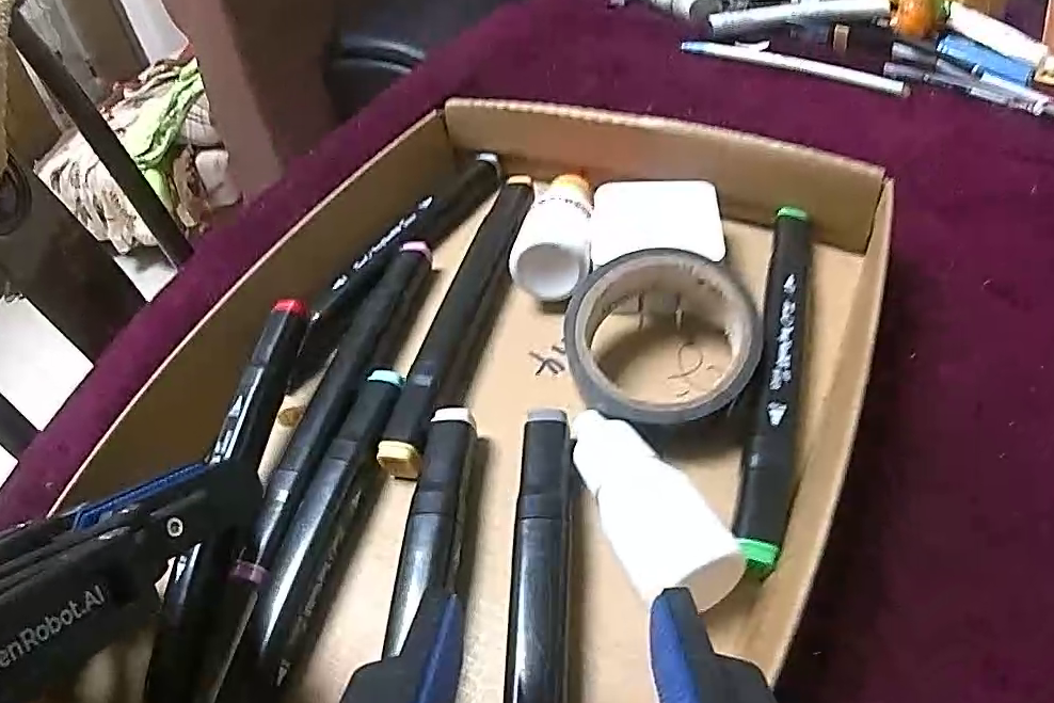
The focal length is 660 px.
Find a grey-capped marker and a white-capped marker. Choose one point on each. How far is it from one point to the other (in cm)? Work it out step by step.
Grey-capped marker: at (536, 674), depth ≈ 14.6 cm
White-capped marker: at (434, 568), depth ≈ 16.7 cm
Gap across the image ≈ 3.4 cm
Depth gap = 16.7 - 14.6 = 2.1 cm
Distance = √(gap across the image² + depth gap²) = √(3.4² + 2.1²) = 4.0 cm
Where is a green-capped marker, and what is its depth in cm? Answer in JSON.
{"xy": [776, 376], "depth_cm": 18.6}
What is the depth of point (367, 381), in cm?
20.8
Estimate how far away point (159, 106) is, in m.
1.28
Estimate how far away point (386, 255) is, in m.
0.25
